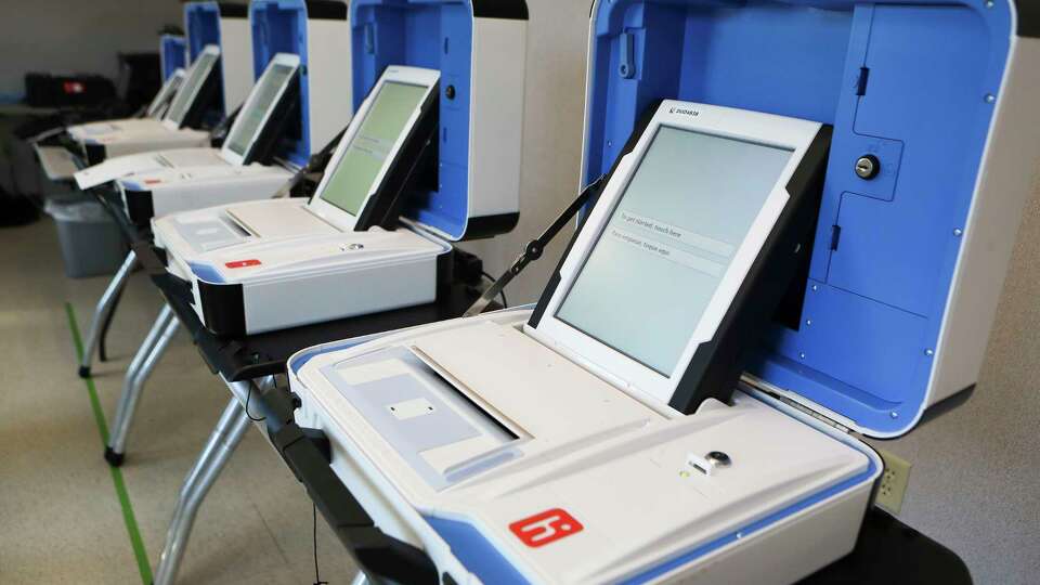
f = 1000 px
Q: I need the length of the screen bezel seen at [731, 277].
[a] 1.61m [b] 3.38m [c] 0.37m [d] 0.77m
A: c
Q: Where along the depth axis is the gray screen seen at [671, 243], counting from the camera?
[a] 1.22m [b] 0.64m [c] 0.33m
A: a
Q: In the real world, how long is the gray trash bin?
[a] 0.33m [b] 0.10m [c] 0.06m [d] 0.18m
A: a
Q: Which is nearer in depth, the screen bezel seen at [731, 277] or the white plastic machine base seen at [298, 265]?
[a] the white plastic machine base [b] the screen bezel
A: b
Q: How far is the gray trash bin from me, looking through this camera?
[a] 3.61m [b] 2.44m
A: a
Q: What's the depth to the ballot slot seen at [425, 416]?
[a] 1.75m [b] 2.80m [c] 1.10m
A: c
